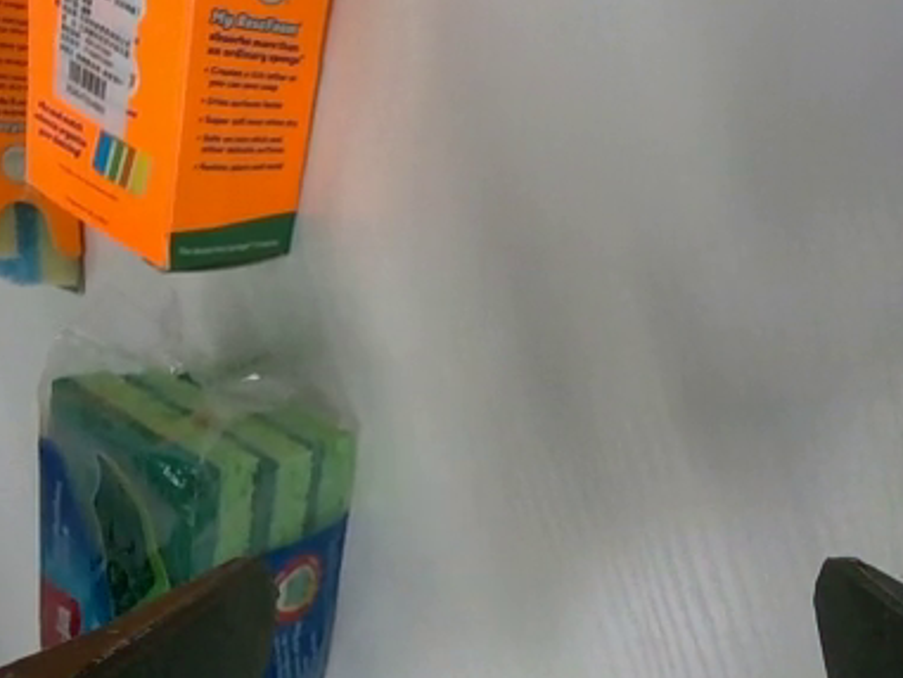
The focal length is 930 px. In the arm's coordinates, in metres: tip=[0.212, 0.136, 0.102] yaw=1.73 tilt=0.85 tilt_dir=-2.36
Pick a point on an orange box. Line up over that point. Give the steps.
Orange box: at (181, 3)
Where the gripper would land: (753, 468)
Error right in the image ≈ -0.135 m
Error up in the image ≈ 0.110 m
Image right, in the arm's axes = (cos(yaw), sin(yaw)) = (cos(1.73), sin(1.73)) = (-0.159, 0.987)
Image up, in the arm's axes = (-sin(yaw), cos(yaw)) = (-0.987, -0.159)
Move = error right · image right + error up · image up = -0.135 · (-0.159, 0.987) + 0.110 · (-0.987, -0.159) = (-0.087, -0.151) m
Goal = tip + move = (0.212, 0.136) + (-0.087, -0.151) = (0.125, -0.015) m
Length of the move = √((-0.087)² + (-0.151)²) = 0.174 m
Lined up already (within 0.02 m)? 0.174 ≥ 0.02, so no
